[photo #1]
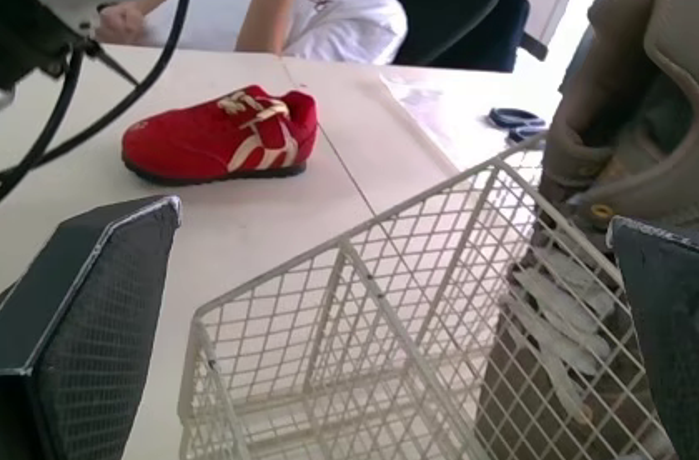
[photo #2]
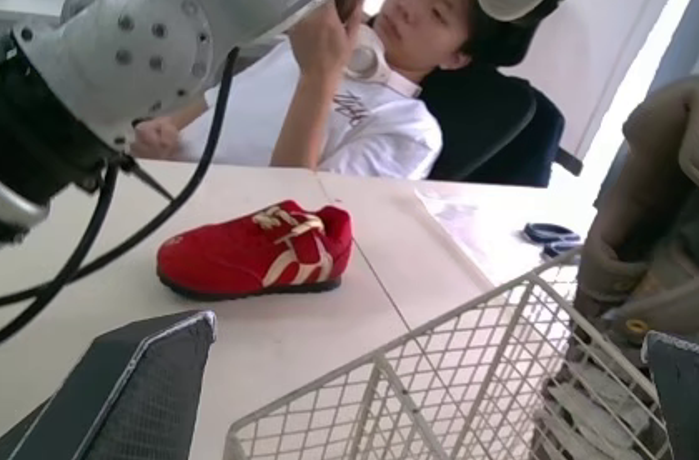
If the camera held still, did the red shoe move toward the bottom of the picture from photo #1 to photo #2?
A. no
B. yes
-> B
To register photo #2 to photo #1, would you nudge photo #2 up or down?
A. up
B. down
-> A
